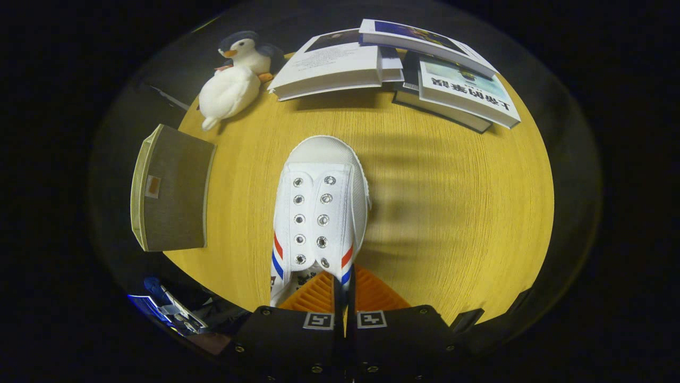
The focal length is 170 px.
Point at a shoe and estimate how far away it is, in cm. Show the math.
Location: (322, 208)
Opposite edges: (273, 219), (365, 225)
Span in pixels = √((365 − 273)² + (225 − 219)²) = 92 px
Actual span ≈ 7.6 cm
Depth = focal length × actual span ÷ span in pixels = 170 × 7.6 ÷ 92 = 14.0 cm
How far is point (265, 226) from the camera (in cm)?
25.9
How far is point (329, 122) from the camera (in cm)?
26.4
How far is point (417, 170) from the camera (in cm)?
22.8
